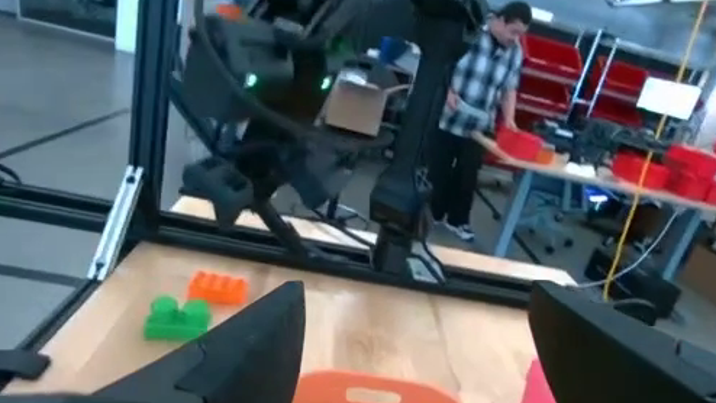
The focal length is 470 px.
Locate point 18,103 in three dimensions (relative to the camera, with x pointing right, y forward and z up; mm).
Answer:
(-2473, 3483, 709)

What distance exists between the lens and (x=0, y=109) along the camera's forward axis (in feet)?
10.91

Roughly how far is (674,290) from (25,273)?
324.2 cm

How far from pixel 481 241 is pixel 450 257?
2.61 metres

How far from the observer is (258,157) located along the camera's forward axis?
44.4 cm

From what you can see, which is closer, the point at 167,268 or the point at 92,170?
the point at 167,268

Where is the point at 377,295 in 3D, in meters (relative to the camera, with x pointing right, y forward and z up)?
(0.028, 0.661, -0.133)

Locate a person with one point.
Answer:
(477, 115)

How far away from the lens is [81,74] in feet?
14.61

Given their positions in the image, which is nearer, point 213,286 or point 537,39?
point 213,286

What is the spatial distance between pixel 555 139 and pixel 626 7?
2871 mm

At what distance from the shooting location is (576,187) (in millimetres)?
3355

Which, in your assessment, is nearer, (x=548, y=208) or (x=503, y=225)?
(x=503, y=225)

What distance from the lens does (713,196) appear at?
2490mm

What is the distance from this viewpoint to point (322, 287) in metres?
0.65

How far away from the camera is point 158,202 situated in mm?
649

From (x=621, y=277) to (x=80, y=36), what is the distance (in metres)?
5.73

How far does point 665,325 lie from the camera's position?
2710 mm
